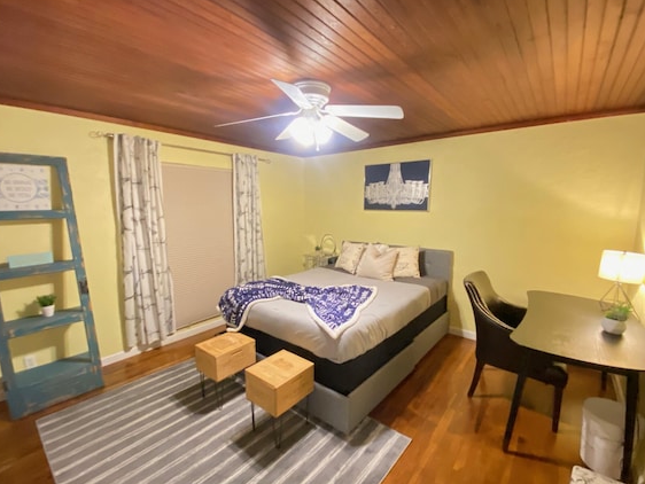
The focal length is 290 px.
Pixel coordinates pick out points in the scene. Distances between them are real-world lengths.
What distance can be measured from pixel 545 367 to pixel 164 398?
2.85 metres

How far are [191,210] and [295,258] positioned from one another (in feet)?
6.14

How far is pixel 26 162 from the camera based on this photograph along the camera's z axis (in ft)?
7.73

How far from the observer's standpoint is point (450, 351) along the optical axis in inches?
121

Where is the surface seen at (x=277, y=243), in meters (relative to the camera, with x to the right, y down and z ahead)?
(-0.69, 0.03, 4.57)

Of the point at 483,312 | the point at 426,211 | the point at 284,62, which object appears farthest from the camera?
the point at 426,211

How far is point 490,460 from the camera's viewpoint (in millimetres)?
1746

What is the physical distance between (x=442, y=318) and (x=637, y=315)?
1595mm

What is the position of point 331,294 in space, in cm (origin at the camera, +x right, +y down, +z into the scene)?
(9, 49, 272)

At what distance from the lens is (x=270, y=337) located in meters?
2.44

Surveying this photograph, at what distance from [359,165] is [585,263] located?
108 inches

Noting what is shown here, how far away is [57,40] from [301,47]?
3.97 feet

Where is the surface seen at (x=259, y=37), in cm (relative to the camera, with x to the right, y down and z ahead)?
(-31, -102, 148)

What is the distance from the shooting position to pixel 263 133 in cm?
346

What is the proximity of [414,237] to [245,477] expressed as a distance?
2969 mm

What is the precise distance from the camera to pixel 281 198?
14.9ft

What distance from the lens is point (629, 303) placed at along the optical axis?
2260mm

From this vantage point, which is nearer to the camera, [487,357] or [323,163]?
[487,357]

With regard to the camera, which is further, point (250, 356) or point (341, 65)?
point (250, 356)

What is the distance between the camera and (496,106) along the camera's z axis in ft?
7.91

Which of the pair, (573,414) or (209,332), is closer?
(573,414)

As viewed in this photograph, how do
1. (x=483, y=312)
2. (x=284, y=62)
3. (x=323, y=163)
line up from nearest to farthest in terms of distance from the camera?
1. (x=284, y=62)
2. (x=483, y=312)
3. (x=323, y=163)

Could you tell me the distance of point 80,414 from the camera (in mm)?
2231
